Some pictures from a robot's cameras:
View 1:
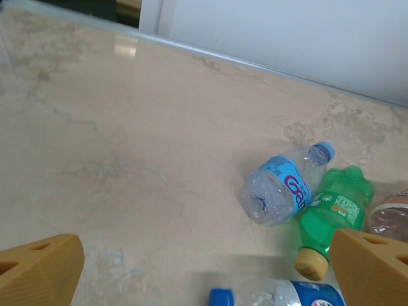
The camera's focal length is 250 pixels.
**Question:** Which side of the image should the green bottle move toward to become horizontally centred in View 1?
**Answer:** left

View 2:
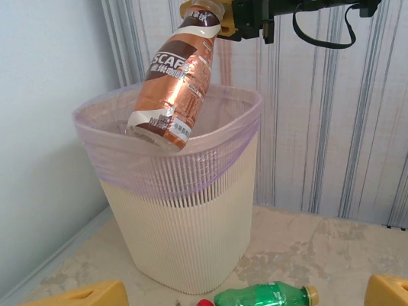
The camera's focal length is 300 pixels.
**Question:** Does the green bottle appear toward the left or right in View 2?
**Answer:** right

